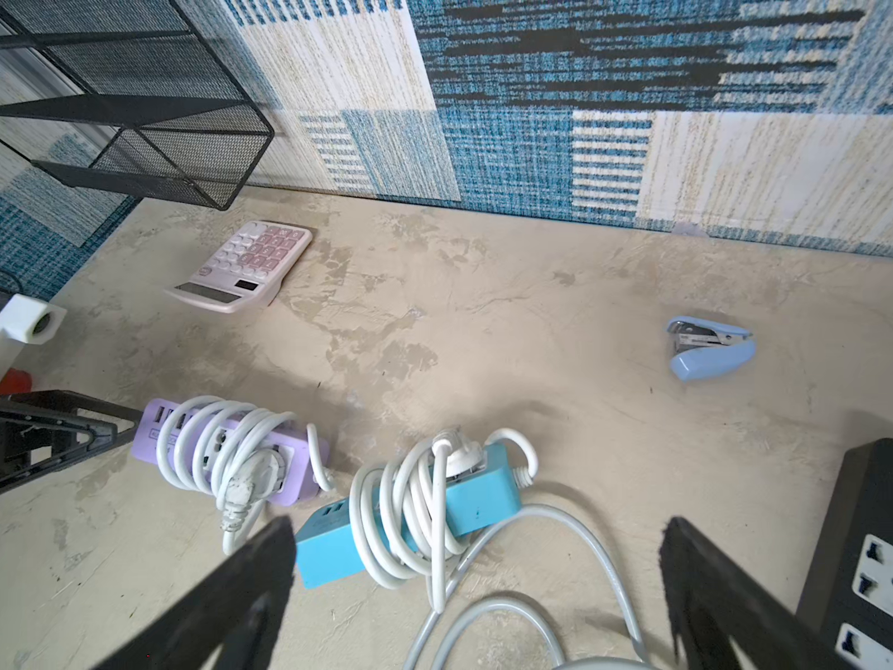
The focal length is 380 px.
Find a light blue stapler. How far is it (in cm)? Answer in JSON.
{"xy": [714, 347], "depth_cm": 29.7}
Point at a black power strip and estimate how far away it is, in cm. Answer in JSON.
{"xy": [878, 606], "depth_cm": 21.2}
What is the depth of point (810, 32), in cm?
24.4
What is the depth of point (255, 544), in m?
0.081
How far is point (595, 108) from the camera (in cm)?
33.4
